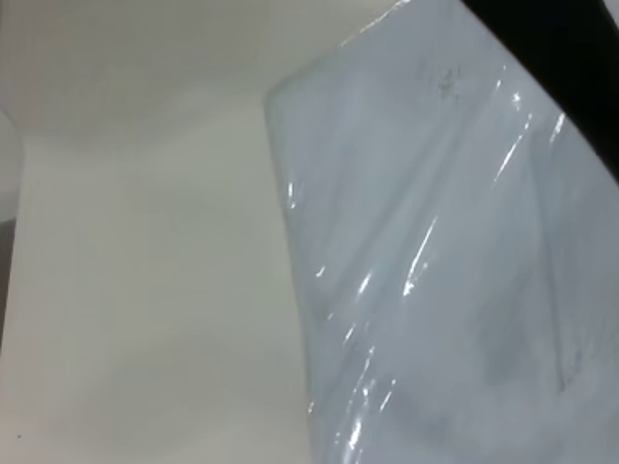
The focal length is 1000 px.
(1) How far into the scene is pixel (x=470, y=95), counting from the camera?
Solution: Pixel (x=470, y=95) sits about 36.1 centimeters away.
(2) Could you estimate how far pixel (x=391, y=353) is from the camera?
Solution: About 32.9 centimeters from the camera.
(3) Work out which of pixel (x=605, y=366) and pixel (x=96, y=264) is closer to the camera.
Solution: That's pixel (x=605, y=366).
(4) I'd like the distance from the camera to pixel (x=178, y=402).
Solution: 37.1 centimeters or so.
